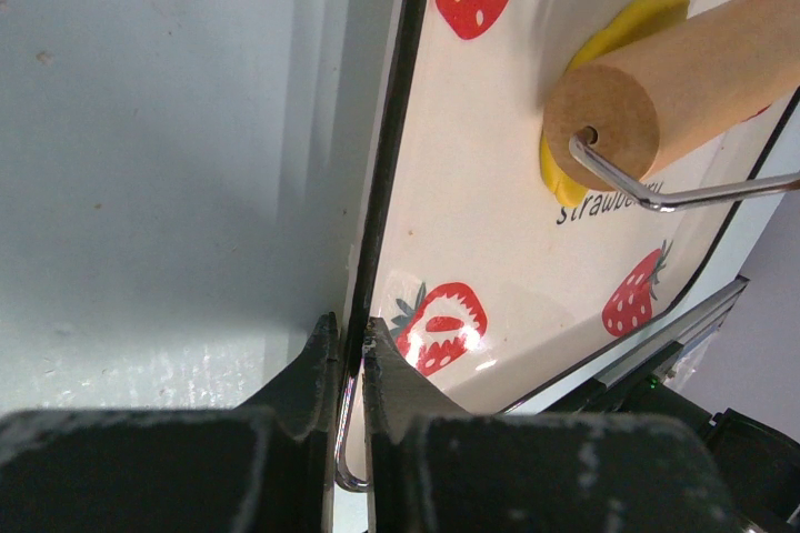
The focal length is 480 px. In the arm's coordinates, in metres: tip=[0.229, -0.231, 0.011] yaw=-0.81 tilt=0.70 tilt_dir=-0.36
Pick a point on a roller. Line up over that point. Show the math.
Roller: at (685, 83)
Where the gripper would land: (348, 323)
Error right in the picture ≈ 0.082 m
Error up in the picture ≈ 0.069 m
Picture right, in the arm's axes = (cos(yaw), sin(yaw)) = (cos(-0.81), sin(-0.81)) = (0.689, -0.724)
Picture up, in the arm's axes = (-sin(yaw), cos(yaw)) = (0.724, 0.689)
Move = error right × picture right + error up × picture up = 0.082 × (0.689, -0.724) + 0.069 × (0.724, 0.689) = (0.106, -0.012) m
Target = tip + move = (0.229, -0.231) + (0.106, -0.012) = (0.335, -0.243) m
Distance to move = √(0.106² + (-0.012)²) = 0.107 m
Lined up before moving (within 0.02 m)? 0.107 ≥ 0.02, so no
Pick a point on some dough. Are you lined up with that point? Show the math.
Dough: at (555, 178)
Where the gripper would land: (348, 323)
Error right in the picture ≈ 0.091 m
Error up in the picture ≈ 0.028 m
Picture right, in the arm's axes = (cos(yaw), sin(yaw)) = (cos(-0.81), sin(-0.81)) = (0.689, -0.724)
Picture up, in the arm's axes = (-sin(yaw), cos(yaw)) = (0.724, 0.689)
Move = error right × picture right + error up × picture up = 0.091 × (0.689, -0.724) + 0.028 × (0.724, 0.689) = (0.083, -0.047) m
Target = tip + move = (0.229, -0.231) + (0.083, -0.047) = (0.312, -0.278) m
Distance to move = √(0.083² + (-0.047)²) = 0.095 m
Lined up (within 0.02 m)? 0.095 ≥ 0.02, so no
